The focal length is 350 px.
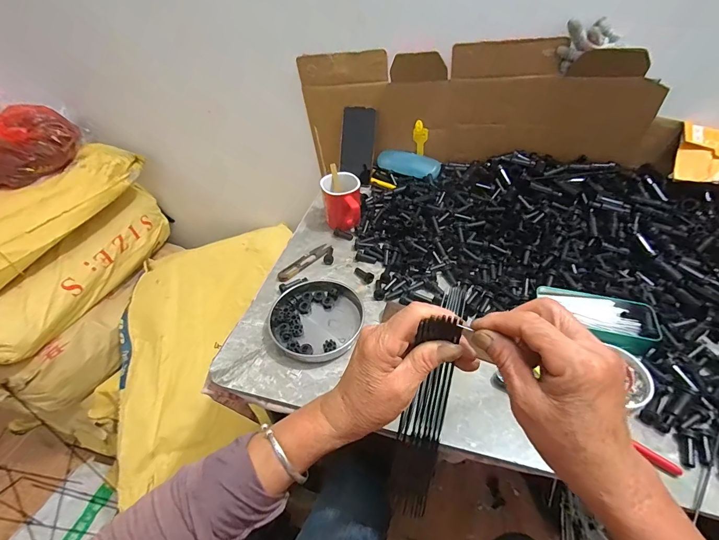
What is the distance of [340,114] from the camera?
2.686ft

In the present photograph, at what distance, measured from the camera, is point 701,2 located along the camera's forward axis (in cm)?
74.8

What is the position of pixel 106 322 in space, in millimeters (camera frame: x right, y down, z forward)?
(-719, 148, 995)

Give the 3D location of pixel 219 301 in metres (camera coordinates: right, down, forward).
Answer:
(-0.405, 0.091, 1.008)

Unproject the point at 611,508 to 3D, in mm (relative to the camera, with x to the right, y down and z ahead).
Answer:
(148, 140, 204)

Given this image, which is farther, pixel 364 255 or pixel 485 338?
pixel 364 255

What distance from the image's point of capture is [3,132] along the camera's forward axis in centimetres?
83.4

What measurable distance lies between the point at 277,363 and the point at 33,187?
0.87m

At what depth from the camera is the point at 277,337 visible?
1.708 ft

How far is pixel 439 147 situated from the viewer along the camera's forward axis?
820 mm

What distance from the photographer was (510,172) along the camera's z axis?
2.340 ft

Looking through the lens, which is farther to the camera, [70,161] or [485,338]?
[70,161]

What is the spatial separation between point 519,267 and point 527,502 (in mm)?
851

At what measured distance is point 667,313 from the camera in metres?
0.51

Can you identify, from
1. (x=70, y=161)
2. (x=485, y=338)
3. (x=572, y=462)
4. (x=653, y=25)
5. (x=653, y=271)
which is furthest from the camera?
(x=70, y=161)

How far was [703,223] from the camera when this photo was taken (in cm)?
62.4

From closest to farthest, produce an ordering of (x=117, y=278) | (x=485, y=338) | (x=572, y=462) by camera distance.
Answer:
1. (x=572, y=462)
2. (x=485, y=338)
3. (x=117, y=278)

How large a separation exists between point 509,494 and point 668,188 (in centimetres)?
92.3

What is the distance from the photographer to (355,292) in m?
0.58

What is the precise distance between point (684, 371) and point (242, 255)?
3.222 ft

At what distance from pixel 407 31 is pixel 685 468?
1.12 metres

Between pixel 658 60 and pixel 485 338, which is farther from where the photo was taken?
pixel 658 60

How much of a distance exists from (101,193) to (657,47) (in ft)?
4.72
